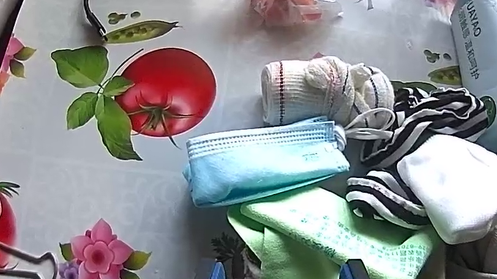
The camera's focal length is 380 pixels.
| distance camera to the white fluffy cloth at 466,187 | 16.9 cm |
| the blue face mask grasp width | 3.4 cm |
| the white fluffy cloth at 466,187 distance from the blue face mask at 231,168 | 11.5 cm |
